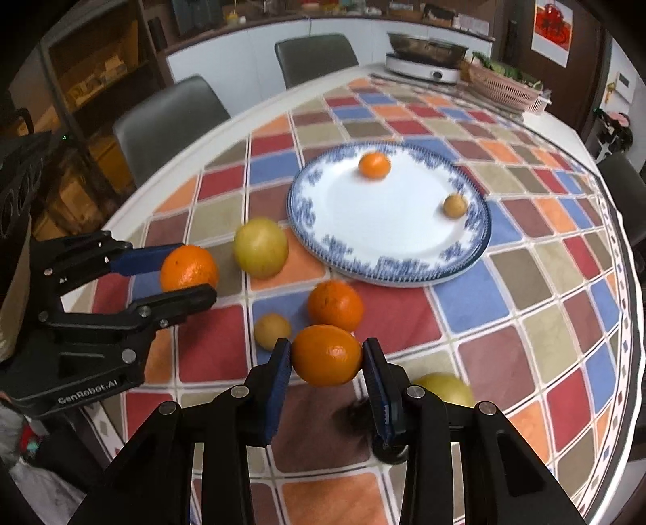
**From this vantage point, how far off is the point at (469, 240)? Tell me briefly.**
0.206 m from the camera.

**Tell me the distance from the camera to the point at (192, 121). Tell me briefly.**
Depth: 0.613 m.

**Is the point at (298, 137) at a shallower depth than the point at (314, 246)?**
no

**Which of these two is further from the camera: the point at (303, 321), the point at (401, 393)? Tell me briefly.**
the point at (303, 321)

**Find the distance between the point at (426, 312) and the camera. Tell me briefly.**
Maybe 0.188 m.

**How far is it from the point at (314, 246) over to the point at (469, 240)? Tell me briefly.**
Looks like 0.146 m.

